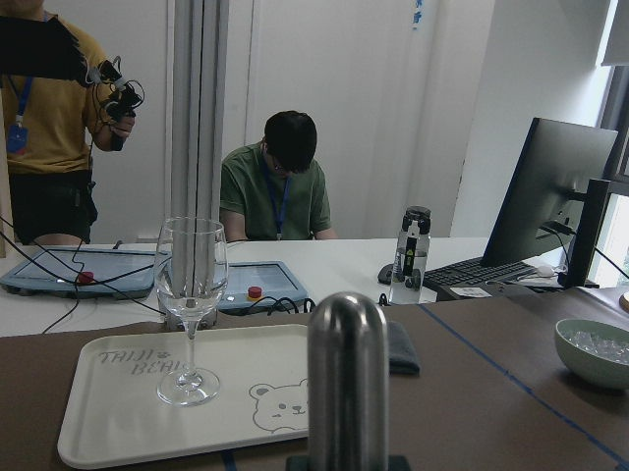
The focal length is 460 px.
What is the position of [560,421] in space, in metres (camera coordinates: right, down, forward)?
(0.290, 0.217, 0.539)

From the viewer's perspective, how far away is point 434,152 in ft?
8.032

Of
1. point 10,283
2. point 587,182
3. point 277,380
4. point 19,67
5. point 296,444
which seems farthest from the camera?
point 587,182

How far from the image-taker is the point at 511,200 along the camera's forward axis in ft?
2.986

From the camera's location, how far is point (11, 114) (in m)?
1.423

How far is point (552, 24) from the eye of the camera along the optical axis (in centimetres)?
224.1

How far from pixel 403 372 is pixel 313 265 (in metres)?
0.679

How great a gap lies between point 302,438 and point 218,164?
34.6 centimetres

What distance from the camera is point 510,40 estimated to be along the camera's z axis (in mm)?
2175

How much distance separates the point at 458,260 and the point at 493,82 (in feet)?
3.911

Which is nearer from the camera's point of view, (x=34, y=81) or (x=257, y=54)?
(x=34, y=81)

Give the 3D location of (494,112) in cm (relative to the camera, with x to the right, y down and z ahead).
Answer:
(89.2, -62.6, 227.0)

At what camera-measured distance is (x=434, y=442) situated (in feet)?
1.586

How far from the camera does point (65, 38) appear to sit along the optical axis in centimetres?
102.6

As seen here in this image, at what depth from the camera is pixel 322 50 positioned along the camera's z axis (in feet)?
8.415

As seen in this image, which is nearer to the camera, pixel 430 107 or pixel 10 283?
pixel 10 283

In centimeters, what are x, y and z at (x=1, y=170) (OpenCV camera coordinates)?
(-76.0, -16.5, 110.3)

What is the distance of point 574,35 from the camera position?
2320mm

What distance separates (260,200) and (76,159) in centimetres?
67.0

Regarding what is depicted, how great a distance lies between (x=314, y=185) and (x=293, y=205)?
12.3 cm

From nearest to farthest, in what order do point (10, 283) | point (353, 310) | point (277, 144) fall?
1. point (353, 310)
2. point (10, 283)
3. point (277, 144)

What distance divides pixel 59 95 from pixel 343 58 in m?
1.621

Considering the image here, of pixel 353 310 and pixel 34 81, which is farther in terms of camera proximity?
pixel 34 81
